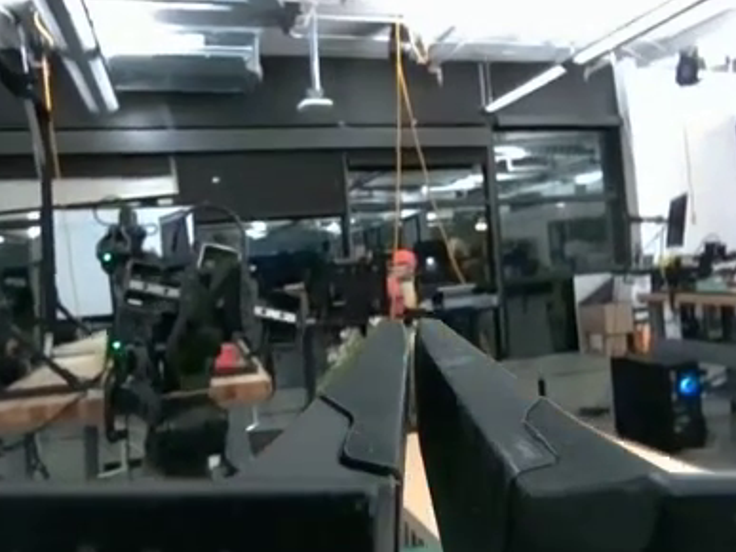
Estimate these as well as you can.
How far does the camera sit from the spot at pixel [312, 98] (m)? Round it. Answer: 4.66
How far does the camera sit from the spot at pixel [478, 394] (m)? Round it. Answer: 0.08
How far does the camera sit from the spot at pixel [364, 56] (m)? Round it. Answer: 4.71
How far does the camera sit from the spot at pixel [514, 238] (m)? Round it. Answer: 4.91
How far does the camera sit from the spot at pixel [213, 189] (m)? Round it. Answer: 4.53
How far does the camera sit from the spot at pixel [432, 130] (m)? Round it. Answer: 4.86
